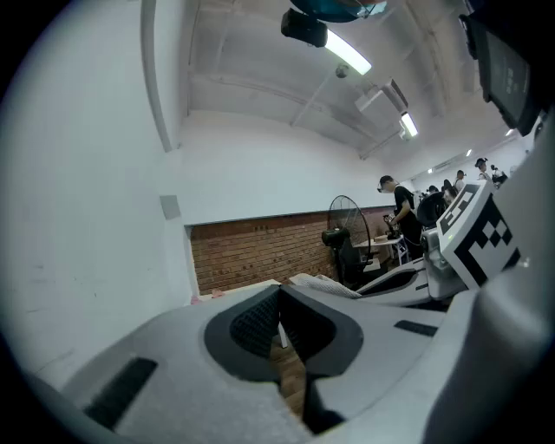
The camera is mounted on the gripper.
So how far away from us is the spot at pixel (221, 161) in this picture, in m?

Around 1.352 meters.

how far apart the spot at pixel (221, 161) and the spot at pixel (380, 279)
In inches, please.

Close to 64.4 inches.

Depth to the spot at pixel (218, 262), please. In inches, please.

49.3 inches.

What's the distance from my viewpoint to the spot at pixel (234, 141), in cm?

Estimated at 148.4 centimeters.

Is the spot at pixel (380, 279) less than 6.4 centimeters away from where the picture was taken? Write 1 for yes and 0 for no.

0

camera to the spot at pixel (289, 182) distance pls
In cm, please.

Somewhere near 168.2 centimeters.

